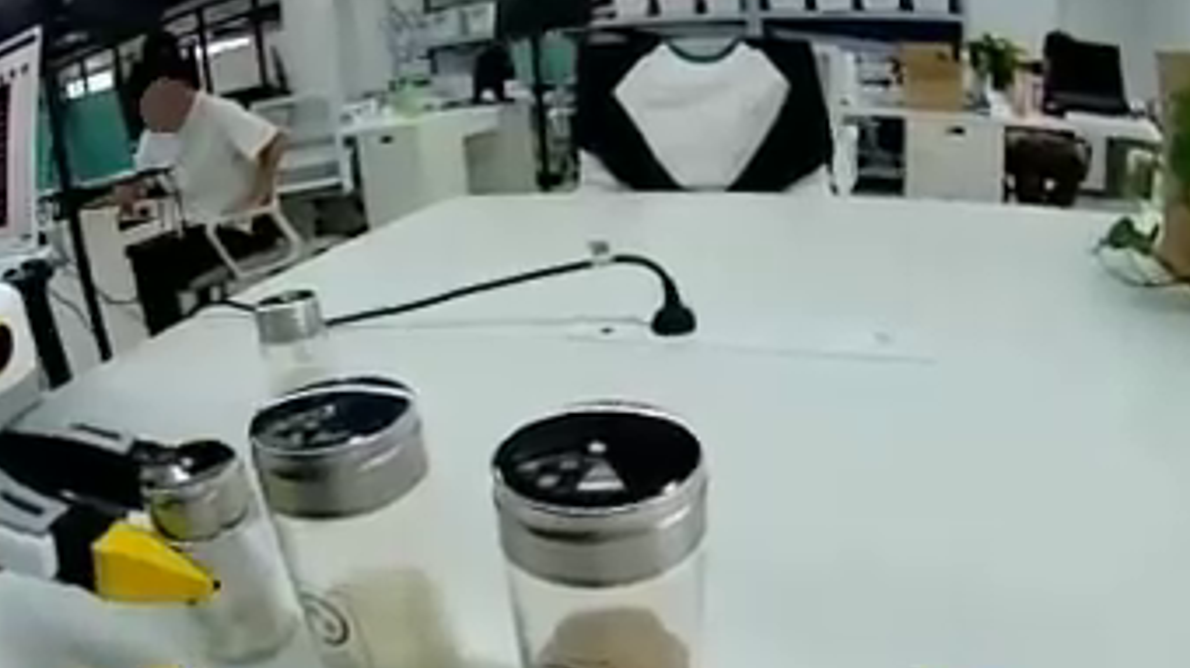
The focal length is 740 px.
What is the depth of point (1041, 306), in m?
0.552
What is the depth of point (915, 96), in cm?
244.8
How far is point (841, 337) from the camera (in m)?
0.533
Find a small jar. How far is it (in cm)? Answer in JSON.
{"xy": [600, 480], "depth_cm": 16.9}
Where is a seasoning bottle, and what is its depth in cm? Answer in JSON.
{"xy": [201, 505], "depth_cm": 24.7}
